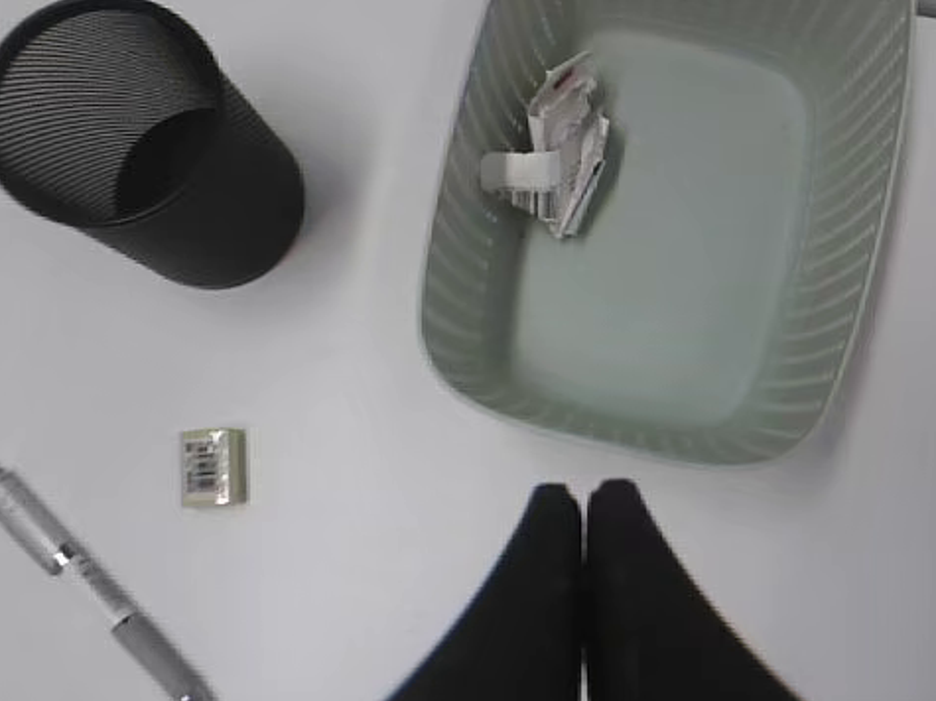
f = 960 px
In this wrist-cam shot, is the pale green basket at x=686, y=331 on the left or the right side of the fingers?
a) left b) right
b
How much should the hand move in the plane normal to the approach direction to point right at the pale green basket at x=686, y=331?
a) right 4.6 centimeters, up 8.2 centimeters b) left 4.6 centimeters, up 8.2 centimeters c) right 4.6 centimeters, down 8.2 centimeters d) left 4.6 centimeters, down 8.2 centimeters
c
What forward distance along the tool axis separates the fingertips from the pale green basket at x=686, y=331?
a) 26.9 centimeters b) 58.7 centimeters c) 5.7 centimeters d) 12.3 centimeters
a
